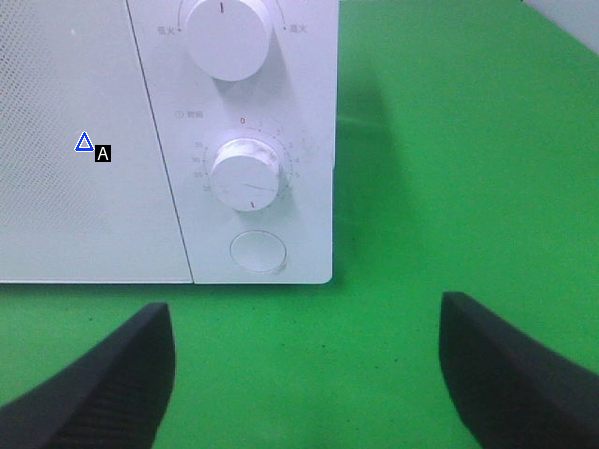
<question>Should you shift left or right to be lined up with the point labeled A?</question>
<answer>left</answer>
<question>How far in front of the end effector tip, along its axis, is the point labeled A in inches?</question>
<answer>5.9 inches</answer>
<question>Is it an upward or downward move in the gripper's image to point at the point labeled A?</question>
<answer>up</answer>
